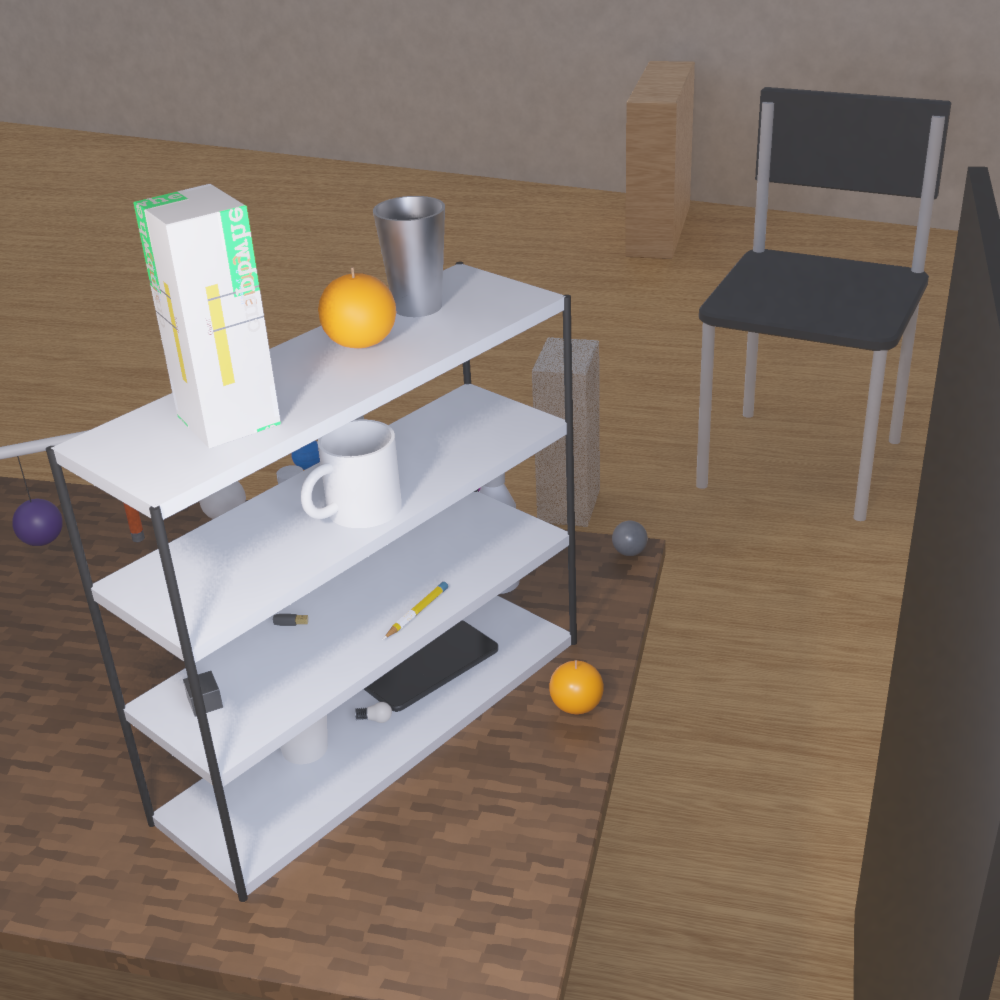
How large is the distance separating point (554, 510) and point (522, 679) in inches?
59.23

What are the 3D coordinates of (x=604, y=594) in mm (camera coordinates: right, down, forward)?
(132, 119, 1621)

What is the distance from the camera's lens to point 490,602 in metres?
1.595

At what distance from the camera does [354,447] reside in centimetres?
125.4

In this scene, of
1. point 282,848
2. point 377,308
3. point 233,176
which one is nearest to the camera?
point 377,308

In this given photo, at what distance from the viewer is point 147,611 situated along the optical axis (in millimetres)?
1126

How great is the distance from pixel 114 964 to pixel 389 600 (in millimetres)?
440

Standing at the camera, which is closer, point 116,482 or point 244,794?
point 116,482

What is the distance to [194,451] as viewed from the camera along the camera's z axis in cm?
106.8

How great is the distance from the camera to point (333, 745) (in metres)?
1.392

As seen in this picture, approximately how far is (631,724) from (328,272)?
7.987ft

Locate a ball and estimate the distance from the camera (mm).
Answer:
(306, 455), 1585 mm

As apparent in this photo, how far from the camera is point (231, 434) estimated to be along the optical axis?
1.076m

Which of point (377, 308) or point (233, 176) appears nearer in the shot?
point (377, 308)

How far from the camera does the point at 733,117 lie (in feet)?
14.985

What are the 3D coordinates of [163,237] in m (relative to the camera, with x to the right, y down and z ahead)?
(-0.257, -0.201, 0.980)

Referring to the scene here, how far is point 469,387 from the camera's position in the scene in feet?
4.779

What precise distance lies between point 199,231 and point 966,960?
2.572ft

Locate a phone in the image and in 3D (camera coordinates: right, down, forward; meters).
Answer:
(433,666), at (-0.077, 0.192, 1.483)
